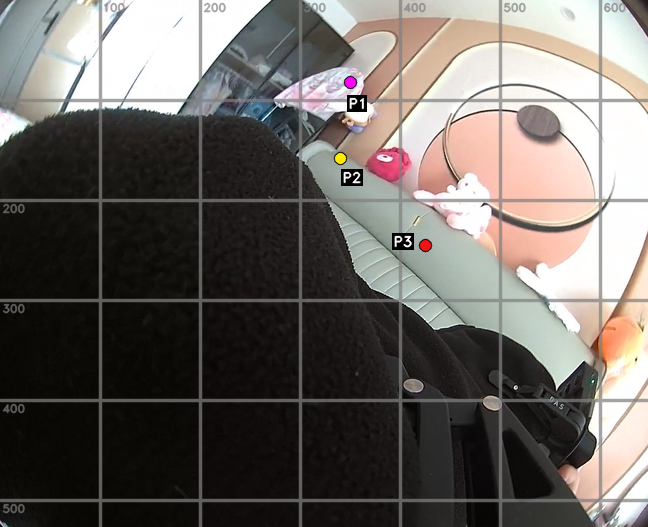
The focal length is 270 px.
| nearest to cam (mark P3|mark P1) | mark P3 |
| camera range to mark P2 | 1.20 m |
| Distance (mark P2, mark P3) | 0.64 m |
